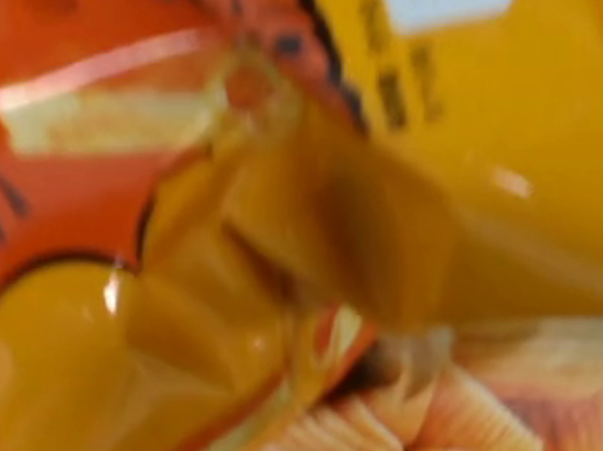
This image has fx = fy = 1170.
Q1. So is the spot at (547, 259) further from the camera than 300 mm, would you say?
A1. No

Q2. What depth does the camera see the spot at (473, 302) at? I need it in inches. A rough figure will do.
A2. Roughly 6 in from the viewpoint.

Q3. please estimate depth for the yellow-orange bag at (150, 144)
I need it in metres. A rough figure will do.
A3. 0.16 m or so.

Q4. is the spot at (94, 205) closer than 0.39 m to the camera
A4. Yes

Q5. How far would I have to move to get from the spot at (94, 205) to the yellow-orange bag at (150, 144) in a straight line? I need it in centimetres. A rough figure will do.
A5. That's roughly 1 cm.

